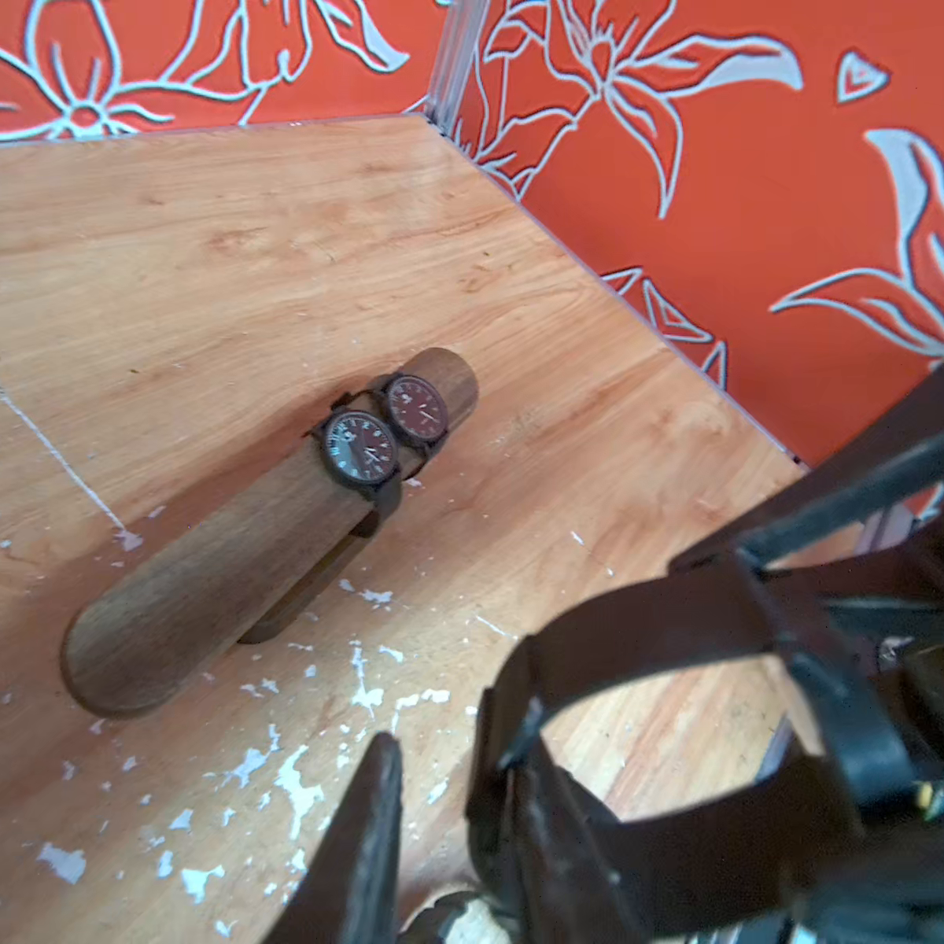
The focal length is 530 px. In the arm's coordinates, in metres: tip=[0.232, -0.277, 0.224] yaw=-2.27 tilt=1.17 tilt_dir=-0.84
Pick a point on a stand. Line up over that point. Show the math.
Stand: at (208, 590)
Going straight down, the gripper lands at: (307, 854)
Offset right in the image ≈ -0.063 m
Offset up in the image ≈ 0.078 m
Image right, in the arm's axes = (cos(yaw), sin(yaw)) = (cos(-2.27), sin(-2.27)) = (-0.644, -0.765)
Image up, in the arm's axes = (-sin(yaw), cos(yaw)) = (0.765, -0.644)
Move = offset right * image right + offset up * image up = -0.063 * (-0.644, -0.765) + 0.078 * (0.765, -0.644) = (0.100, -0.002) m
Goal = tip + move = (0.232, -0.277) + (0.100, -0.002) = (0.332, -0.279) m
Length of the move = sqrt(0.100^2 + (-0.002)^2) = 0.100 m
Already lined up (within 0.02 m)? 0.100 >= 0.02, so no
